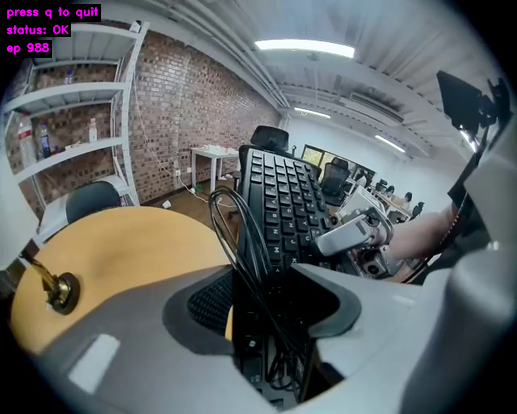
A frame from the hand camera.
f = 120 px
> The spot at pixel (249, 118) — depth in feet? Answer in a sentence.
Along the camera's viewing axis, the spot at pixel (249, 118) is 9.4 ft out.
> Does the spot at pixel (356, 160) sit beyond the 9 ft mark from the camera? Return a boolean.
true
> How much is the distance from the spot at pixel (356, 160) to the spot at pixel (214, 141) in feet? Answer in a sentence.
The vector from the spot at pixel (356, 160) to the spot at pixel (214, 141) has a length of 17.3 ft.
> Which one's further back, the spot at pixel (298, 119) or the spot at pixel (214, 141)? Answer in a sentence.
Of the spot at pixel (298, 119) and the spot at pixel (214, 141), the more remote from the camera is the spot at pixel (298, 119).
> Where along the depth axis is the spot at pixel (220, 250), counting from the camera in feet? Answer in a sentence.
The range from the camera to the spot at pixel (220, 250) is 1.3 ft.
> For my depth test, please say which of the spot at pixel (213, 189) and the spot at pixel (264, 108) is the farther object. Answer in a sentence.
Ranking the spot at pixel (213, 189) and the spot at pixel (264, 108) by depth, the farther comes out as the spot at pixel (264, 108).
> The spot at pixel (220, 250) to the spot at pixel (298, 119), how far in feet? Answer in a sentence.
The spot at pixel (220, 250) and the spot at pixel (298, 119) are 18.5 ft apart.
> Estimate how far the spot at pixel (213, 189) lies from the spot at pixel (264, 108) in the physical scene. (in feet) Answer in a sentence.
Taking depth into account, the spot at pixel (264, 108) and the spot at pixel (213, 189) are 10.5 ft apart.
